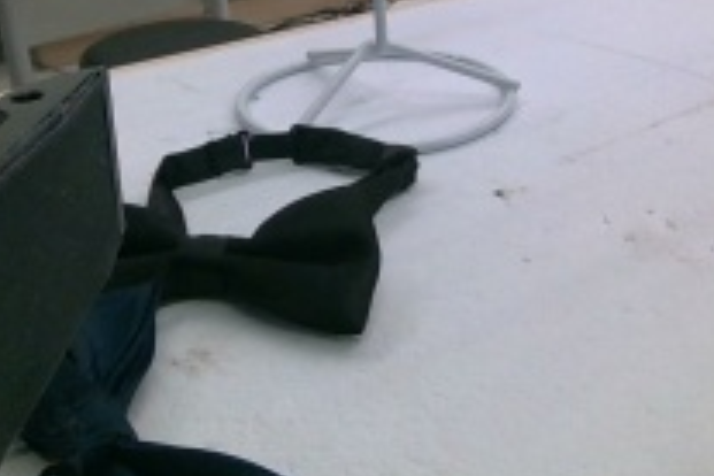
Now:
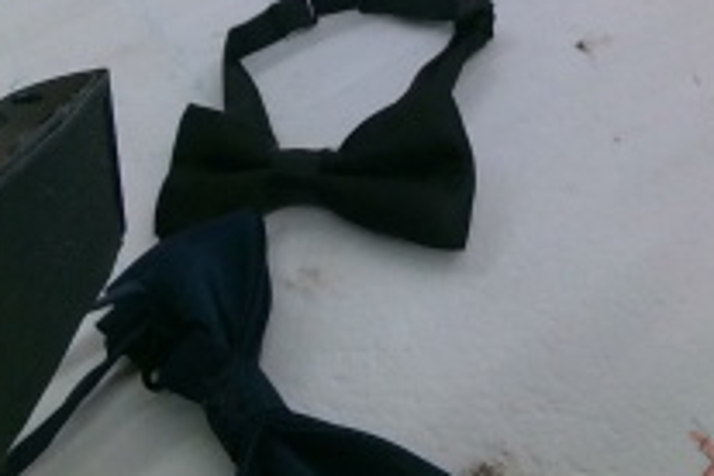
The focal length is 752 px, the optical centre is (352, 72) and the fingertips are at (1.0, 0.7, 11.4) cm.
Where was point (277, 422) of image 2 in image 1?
[123, 445]
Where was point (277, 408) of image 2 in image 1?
[127, 435]
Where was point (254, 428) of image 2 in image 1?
[98, 448]
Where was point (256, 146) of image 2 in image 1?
[168, 232]
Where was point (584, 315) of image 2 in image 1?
[481, 397]
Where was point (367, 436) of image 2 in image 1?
[222, 454]
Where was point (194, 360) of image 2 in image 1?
[53, 396]
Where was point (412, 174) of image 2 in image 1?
[318, 260]
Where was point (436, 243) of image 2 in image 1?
[335, 328]
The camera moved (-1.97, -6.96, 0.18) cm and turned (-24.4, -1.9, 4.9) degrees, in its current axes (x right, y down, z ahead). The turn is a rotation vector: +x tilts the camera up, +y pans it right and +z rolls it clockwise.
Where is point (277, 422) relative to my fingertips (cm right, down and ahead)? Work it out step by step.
Same point in image 1: (123, 445)
Lens distortion: small
Corrected for the turn = (123, 445) rotated by (24.4, 1.9, -4.9) degrees = (189, 111)
Parallax in y = 111 - 422 = -311 px
Pixels from centre = 111 - 72 = 39 px
Depth = (focal length · move down - pixels from centre · move ahead) / parallax = (752 · (-6.96) - 39 · 0.18) / (-311) = (-5233.92 - 7.02) / (-311) = -5240.94 / (-311) = 16.9 cm
Right of the camera = (x - centre x) · depth / focal length = (277 - 352) · 16.9 / 752 = -1.7 cm
Down from the camera = (y - centre y) · depth / focal length = (422 - 72) · 16.9 / 752 = 7.9 cm
Offset = (right, down, depth) - fingertips = (-1.7, 7.9, 16.9) - (1.0, 0.7, 11.4) = (-2.7, 7.2, 5.5) cm
Between the fingers? no
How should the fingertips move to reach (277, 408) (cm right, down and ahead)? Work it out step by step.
Same point in image 1: (127, 435)
Lens distortion: small
Corrected for the turn = (127, 435) rotated by (24.4, 1.9, -4.9) degrees = (191, 103)
Parallax in y = 103 - 408 = -305 px
Pixels from centre = 103 - 72 = 31 px
Depth = (focal length · move down - pixels from centre · move ahead) / parallax = (752 · (-6.96) - 31 · 0.18) / (-305) = (-5233.92 - 5.58) / (-305) = -5239.5 / (-305) = 17.2 cm
Right of the camera = (x - centre x) · depth / focal length = (277 - 352) · 17.2 / 752 = -1.7 cm
Down from the camera = (y - centre y) · depth / focal length = (408 - 72) · 17.2 / 752 = 7.7 cm
Offset = (right, down, depth) - fingertips = (-1.7, 7.7, 17.2) - (1.0, 0.7, 11.4) = (-2.7, 7.0, 5.8) cm
Between the fingers? no
